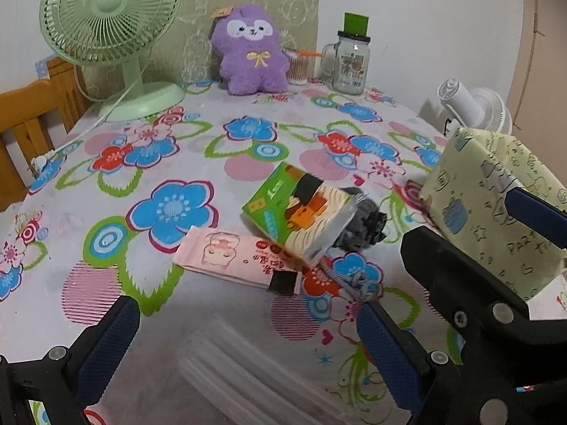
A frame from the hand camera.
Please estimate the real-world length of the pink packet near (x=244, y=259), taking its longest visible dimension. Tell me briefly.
Probably 9.2 centimeters.

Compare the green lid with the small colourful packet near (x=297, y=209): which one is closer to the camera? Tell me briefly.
The small colourful packet is the nearer one.

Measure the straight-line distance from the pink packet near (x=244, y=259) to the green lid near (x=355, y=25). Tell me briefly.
That's roughly 51.3 centimeters.

